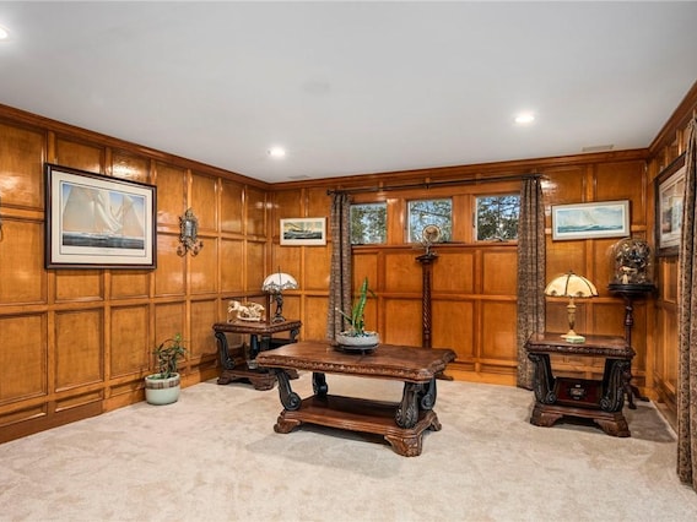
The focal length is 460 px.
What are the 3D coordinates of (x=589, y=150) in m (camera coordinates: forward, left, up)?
(4.76, -2.48, 1.14)

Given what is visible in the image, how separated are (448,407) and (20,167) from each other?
4.19m

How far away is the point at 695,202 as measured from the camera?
2769mm

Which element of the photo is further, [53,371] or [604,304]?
[604,304]

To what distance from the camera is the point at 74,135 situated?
3.94m

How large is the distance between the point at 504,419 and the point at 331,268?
2.93m

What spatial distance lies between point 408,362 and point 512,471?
96 cm

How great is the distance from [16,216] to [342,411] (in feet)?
9.78

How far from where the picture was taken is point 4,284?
3.45 m

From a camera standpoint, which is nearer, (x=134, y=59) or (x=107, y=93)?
(x=134, y=59)

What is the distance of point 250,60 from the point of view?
270 centimetres

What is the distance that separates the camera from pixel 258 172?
5820 mm

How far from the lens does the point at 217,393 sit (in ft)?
15.8

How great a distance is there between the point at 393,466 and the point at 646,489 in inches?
59.0

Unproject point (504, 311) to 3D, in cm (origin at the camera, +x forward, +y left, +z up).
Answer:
(534, -181, -59)

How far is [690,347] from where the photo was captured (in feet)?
9.03

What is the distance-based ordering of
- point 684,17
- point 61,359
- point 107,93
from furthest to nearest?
point 61,359, point 107,93, point 684,17

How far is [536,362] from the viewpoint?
3.91 m

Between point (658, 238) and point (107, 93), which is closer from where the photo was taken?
point (107, 93)

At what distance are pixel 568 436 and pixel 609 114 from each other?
2.57 metres

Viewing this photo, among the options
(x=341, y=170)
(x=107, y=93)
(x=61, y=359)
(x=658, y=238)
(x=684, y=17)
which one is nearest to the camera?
(x=684, y=17)

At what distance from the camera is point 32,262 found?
143 inches

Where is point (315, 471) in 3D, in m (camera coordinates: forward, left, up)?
(2.97, 0.21, -1.36)
